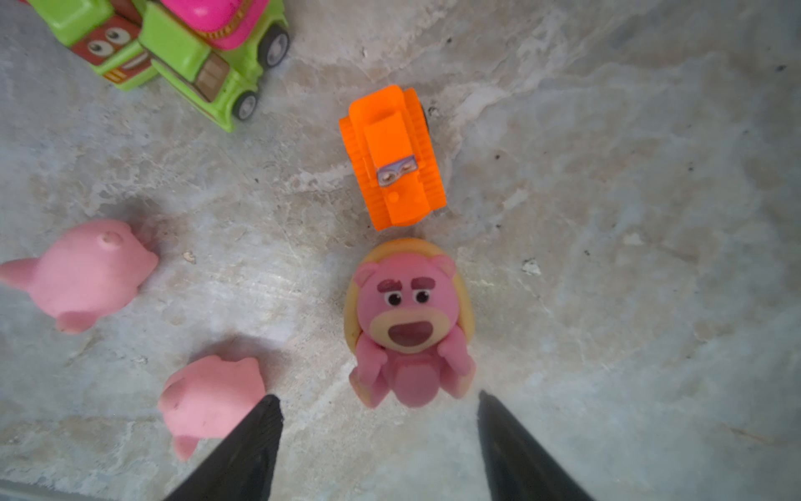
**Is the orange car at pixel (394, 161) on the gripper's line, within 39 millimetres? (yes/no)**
no

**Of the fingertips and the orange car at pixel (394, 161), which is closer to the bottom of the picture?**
the fingertips

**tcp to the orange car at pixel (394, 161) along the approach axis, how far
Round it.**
around 2 centimetres

